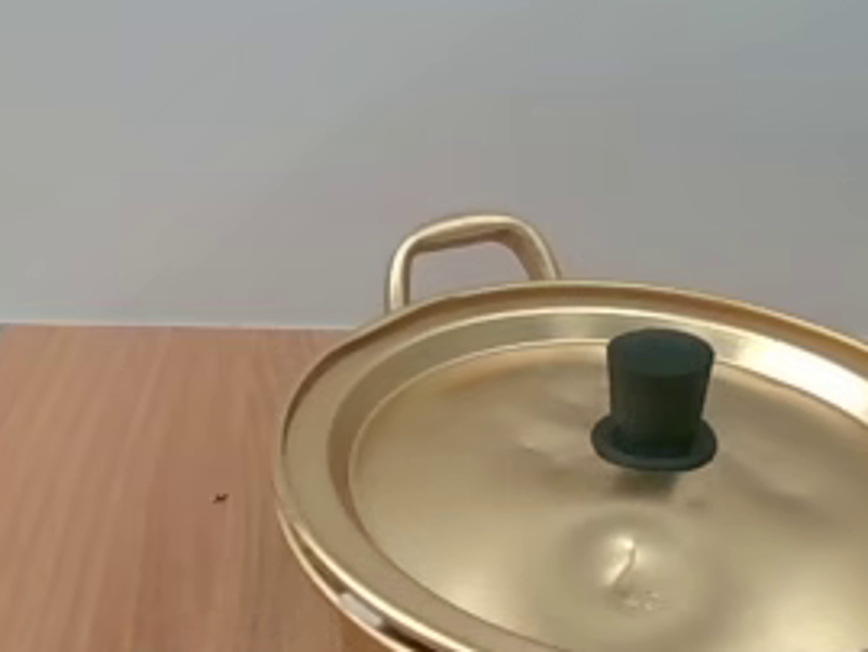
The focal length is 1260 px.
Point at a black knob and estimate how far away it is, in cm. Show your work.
Location: (656, 398)
Edge pixels: (653, 327), (653, 469)
Size in the image = 469 − 327 = 142 px
True size ≈ 3.2 cm
Depth = focal length × true size ÷ size in the image = 1260 × 3.2 ÷ 142 = 28.4 cm
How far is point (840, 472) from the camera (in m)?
0.285
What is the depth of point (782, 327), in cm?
34.3
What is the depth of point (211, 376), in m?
0.469
